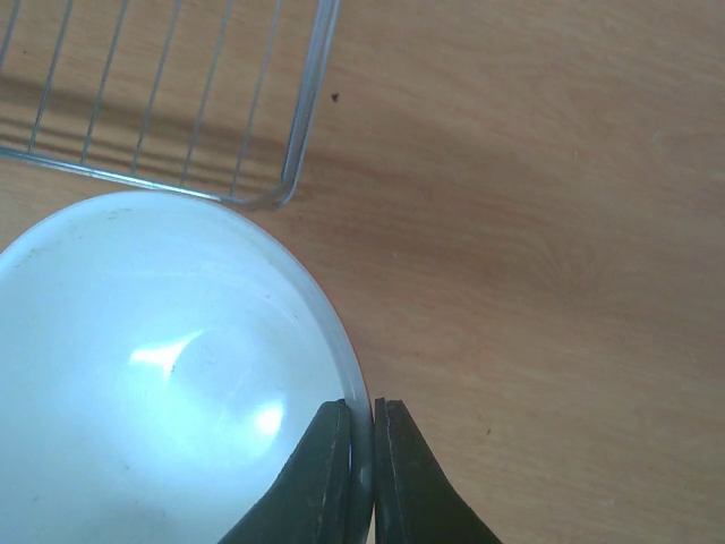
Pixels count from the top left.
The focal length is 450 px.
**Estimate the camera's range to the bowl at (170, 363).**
14 centimetres

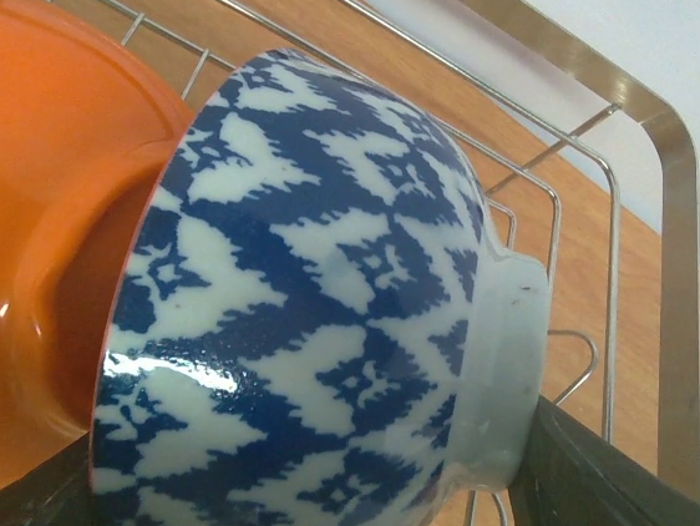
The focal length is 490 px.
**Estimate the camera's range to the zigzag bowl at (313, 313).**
6 centimetres

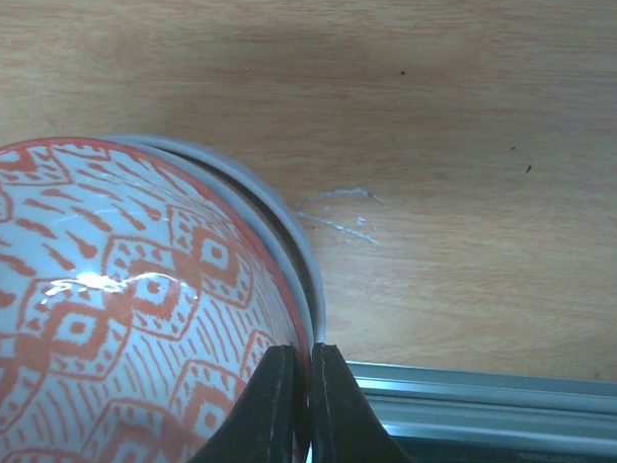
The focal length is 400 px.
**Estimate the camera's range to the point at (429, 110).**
17 centimetres

